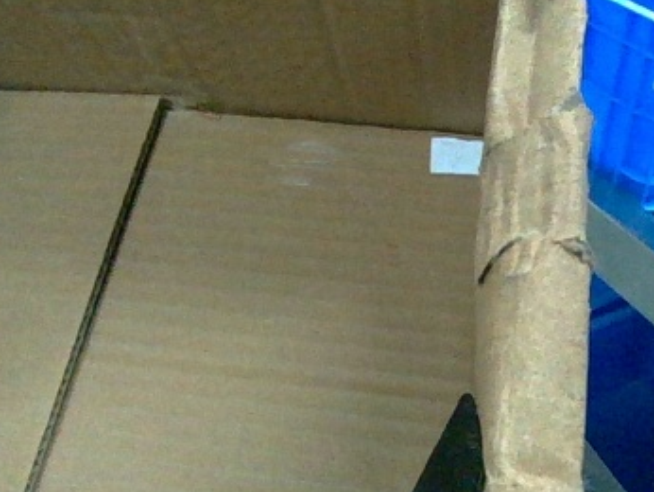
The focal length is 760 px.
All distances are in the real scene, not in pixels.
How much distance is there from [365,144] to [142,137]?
0.308 ft

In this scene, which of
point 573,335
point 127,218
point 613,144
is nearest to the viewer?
point 573,335

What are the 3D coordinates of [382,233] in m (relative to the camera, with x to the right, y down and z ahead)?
(0.022, -0.005, 0.293)

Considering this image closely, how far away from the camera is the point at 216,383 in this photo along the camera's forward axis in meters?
0.276

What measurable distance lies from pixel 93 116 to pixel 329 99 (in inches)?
4.16

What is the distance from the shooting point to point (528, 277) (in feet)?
0.236

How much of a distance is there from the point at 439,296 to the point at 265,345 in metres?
0.066

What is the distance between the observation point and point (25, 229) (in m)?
0.321

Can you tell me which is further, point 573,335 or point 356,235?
point 356,235

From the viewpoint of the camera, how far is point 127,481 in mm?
265

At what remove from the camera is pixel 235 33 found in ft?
0.921

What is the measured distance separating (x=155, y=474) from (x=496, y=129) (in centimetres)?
21.4

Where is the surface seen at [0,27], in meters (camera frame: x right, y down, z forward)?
(-0.125, -0.085, 0.311)

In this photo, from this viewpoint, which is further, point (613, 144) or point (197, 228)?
point (613, 144)

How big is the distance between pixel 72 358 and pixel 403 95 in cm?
15.7

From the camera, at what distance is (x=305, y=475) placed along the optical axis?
25.4 centimetres

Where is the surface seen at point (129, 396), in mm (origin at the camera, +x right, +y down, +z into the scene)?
(-69, 53, 280)

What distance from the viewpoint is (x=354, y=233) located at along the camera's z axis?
29.5 cm

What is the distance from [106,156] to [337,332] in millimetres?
128

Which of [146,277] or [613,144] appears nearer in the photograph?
[146,277]

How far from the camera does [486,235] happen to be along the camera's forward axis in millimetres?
82

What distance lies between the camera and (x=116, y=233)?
31.3 cm

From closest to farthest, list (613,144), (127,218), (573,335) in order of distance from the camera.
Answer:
(573,335) → (127,218) → (613,144)
